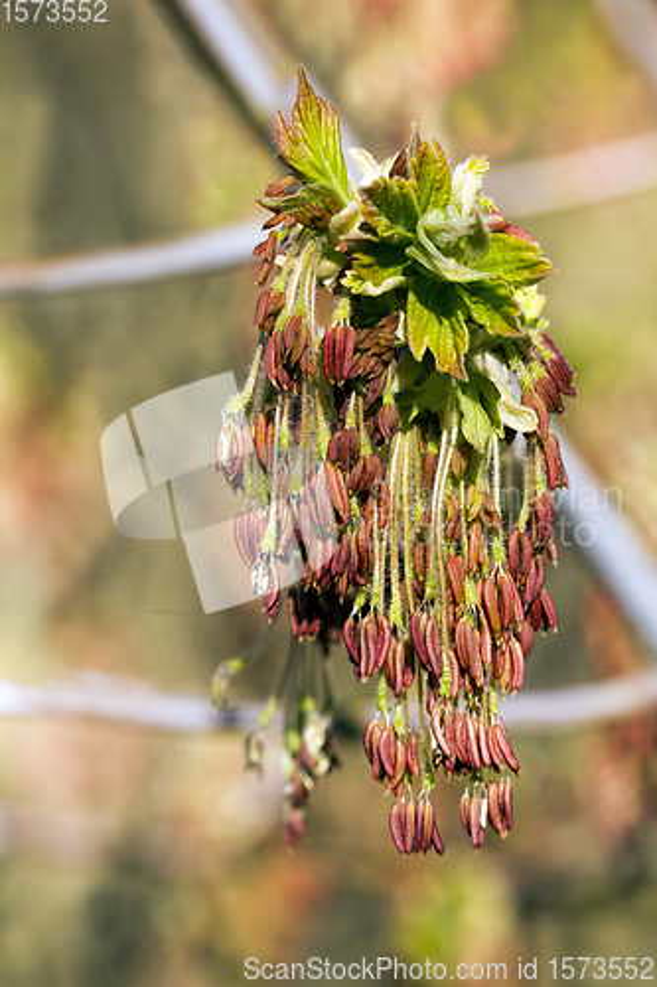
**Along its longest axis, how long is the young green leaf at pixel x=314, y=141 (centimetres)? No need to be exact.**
1 cm

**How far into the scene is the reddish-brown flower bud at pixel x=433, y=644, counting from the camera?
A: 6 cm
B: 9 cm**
A

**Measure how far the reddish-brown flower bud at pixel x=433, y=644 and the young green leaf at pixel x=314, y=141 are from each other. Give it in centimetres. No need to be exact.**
4 cm

